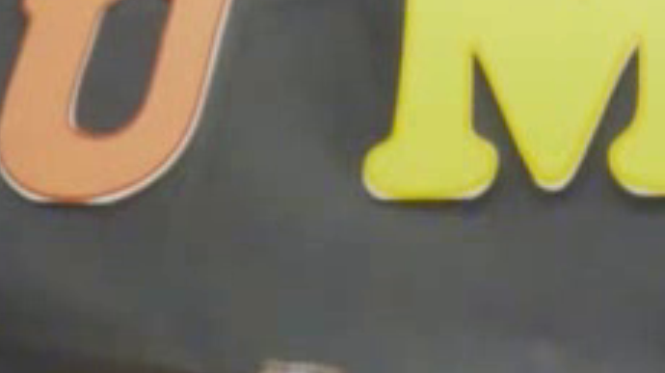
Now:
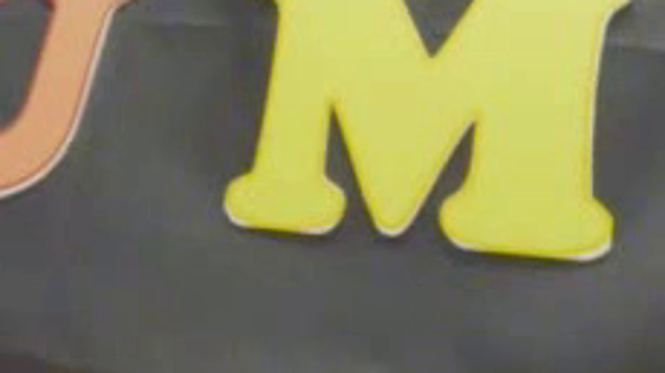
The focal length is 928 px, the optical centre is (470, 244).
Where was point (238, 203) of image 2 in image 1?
[379, 173]
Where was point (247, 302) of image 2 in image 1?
[398, 284]
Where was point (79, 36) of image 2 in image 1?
[199, 22]
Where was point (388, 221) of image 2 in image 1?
[550, 173]
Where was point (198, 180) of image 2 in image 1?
[334, 153]
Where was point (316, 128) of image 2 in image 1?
[459, 80]
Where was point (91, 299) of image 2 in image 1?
[222, 295]
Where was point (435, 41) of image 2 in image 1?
out of view
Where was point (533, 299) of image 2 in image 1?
out of view
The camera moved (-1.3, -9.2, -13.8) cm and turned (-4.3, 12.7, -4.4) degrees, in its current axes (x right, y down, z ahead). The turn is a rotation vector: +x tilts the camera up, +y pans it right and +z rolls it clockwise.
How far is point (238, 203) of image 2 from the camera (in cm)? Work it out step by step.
In image 1: (379, 173)
Lens distortion: too large to triangulate
Depth ≈ 86.0 cm
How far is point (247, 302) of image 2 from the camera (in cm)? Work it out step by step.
In image 1: (398, 284)
Lens distortion: too large to triangulate
Depth ≈ 84.3 cm
